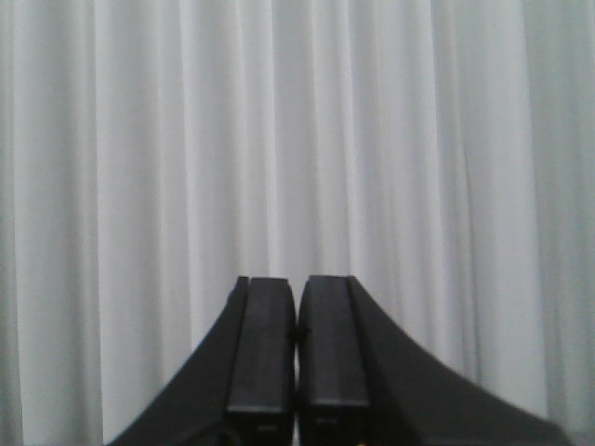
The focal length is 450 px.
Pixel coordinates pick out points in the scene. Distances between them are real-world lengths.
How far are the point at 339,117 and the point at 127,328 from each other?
1.630ft

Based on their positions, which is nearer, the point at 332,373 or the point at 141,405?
the point at 332,373

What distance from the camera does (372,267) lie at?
2.475ft

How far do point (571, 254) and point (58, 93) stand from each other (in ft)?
2.913

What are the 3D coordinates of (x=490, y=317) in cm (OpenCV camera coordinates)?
(31.6, 18.9, 75.6)

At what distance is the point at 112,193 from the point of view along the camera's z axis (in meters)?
0.764

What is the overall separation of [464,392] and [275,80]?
734 mm

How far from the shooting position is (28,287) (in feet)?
2.443

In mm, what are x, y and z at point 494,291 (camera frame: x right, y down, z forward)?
(320, 145, 749)

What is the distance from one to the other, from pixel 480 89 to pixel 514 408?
2.502 feet

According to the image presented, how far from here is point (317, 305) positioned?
0.345 feet

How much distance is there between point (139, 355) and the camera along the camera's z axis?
77.2cm

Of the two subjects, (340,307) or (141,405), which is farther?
(141,405)

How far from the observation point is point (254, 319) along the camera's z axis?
9.6cm

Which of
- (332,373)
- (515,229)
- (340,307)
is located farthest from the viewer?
(515,229)

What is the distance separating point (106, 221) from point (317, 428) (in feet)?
2.483

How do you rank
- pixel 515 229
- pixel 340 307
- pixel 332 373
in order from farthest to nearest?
pixel 515 229
pixel 340 307
pixel 332 373

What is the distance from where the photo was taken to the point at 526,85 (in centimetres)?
73.6

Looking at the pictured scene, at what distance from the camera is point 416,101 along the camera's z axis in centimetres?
75.5

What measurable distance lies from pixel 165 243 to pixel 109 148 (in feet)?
0.607

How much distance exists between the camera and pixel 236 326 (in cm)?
9.2

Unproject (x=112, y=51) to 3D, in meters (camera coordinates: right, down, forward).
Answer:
(-0.311, -0.253, 0.772)

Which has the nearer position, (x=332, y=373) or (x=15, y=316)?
(x=332, y=373)
